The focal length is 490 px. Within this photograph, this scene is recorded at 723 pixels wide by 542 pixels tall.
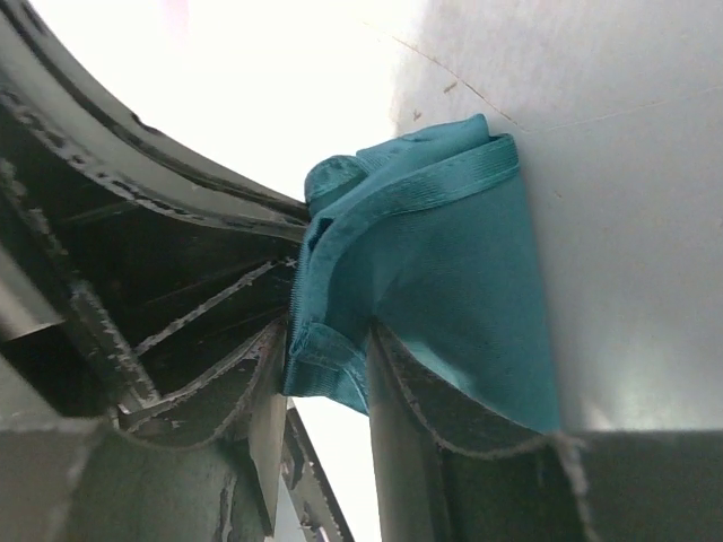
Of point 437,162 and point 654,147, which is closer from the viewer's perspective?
point 654,147

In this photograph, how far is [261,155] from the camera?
324 mm

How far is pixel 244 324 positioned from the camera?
5.93 inches

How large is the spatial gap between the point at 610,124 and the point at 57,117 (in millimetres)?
107

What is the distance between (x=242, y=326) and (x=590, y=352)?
0.10 m

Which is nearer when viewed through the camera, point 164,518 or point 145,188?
point 164,518

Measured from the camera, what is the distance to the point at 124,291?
0.12 meters

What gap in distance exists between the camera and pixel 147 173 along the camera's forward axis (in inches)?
4.16

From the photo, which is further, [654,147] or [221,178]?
[221,178]

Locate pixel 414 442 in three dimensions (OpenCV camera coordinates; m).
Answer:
(0.007, 0.024, 0.070)

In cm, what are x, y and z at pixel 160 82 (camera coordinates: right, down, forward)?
(-22.4, -21.0, 52.9)

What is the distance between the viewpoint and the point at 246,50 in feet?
0.99

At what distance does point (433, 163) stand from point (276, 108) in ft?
0.60

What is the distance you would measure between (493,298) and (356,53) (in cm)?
11.3

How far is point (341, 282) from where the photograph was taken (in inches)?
5.07

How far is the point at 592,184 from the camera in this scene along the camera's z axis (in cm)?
10.9

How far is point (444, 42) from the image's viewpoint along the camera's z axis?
140mm

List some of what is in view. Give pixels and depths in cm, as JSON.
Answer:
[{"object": "napkin", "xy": [437, 260], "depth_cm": 12.9}]
